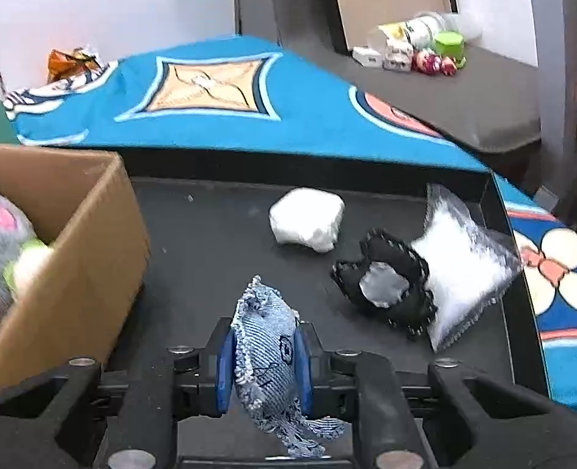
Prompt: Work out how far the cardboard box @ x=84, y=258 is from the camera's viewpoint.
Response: Roughly 0.204 meters.

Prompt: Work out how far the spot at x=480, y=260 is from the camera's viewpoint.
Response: Roughly 0.258 meters.

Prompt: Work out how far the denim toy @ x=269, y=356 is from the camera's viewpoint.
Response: Roughly 0.126 meters.

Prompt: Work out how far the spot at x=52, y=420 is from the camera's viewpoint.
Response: Roughly 0.063 meters.

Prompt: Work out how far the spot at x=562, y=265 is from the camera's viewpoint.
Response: Roughly 0.309 meters.

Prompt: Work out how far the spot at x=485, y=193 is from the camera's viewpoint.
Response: Roughly 0.343 meters.

